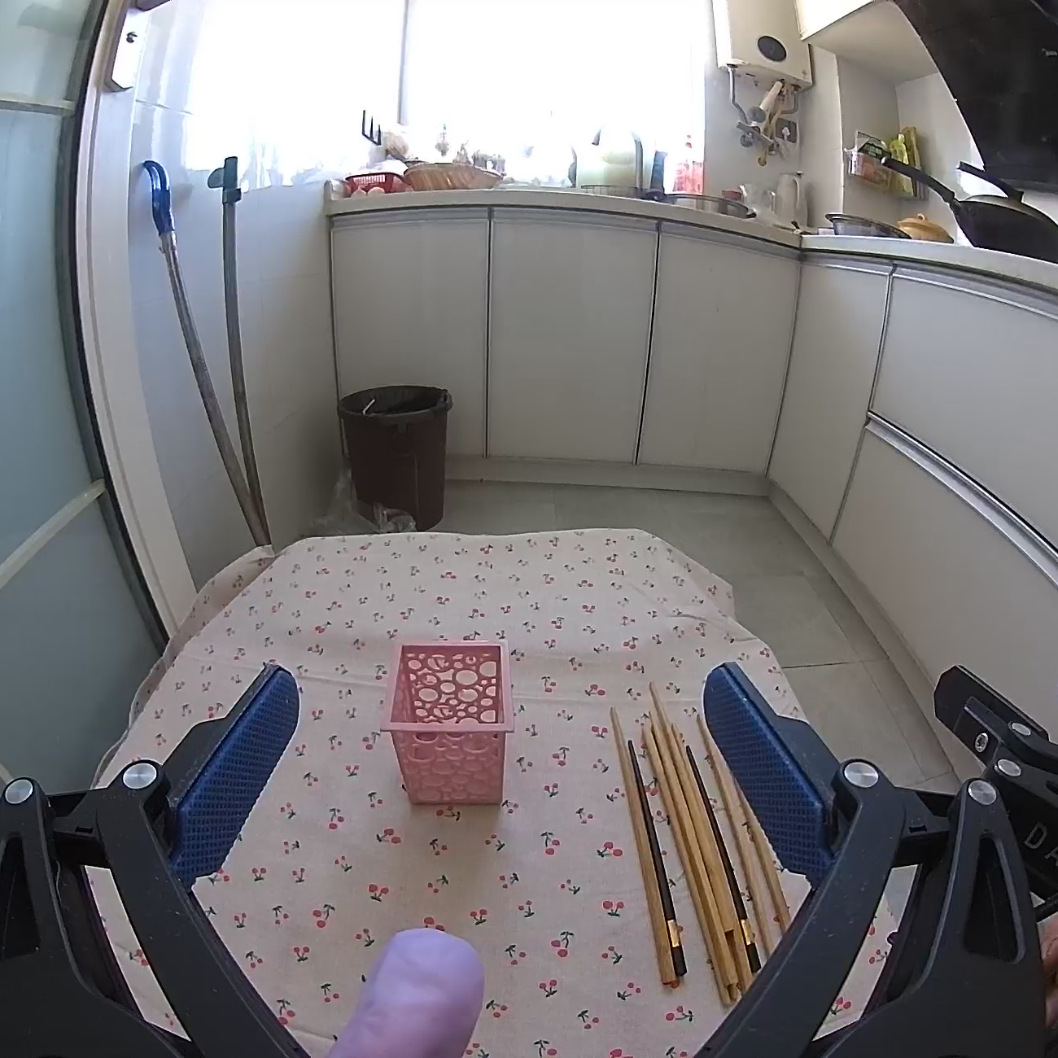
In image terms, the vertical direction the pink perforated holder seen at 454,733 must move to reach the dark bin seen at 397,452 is up.
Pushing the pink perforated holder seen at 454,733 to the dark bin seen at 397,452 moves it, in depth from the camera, farther
